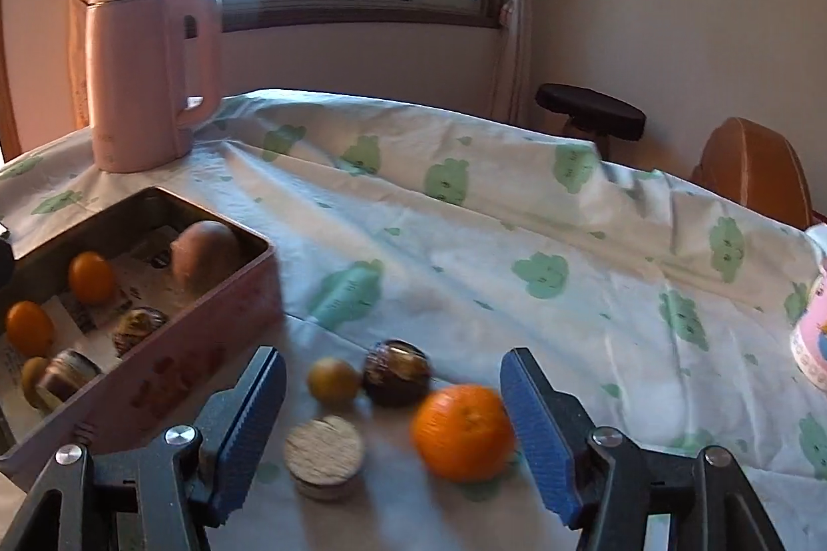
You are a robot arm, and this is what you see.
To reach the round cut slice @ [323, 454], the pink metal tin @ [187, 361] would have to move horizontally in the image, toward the right.
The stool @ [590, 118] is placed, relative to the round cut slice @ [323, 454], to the right in this shot.
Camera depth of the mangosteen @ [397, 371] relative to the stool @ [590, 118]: closer.
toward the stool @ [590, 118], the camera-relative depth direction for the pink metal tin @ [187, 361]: farther
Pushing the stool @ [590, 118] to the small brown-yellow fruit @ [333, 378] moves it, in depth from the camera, closer
